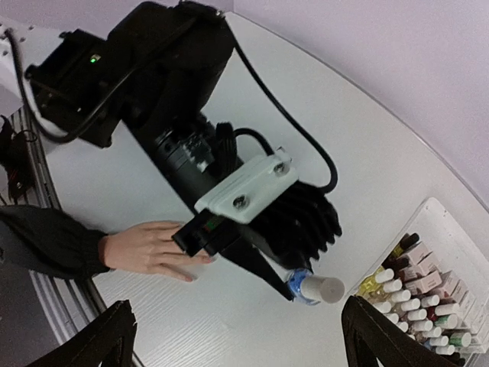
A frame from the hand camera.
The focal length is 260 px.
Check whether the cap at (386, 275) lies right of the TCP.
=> Yes.
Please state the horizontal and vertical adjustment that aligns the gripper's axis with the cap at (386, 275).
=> 207 millimeters right / 164 millimeters down.
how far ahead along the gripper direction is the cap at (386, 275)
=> 159 millimeters.
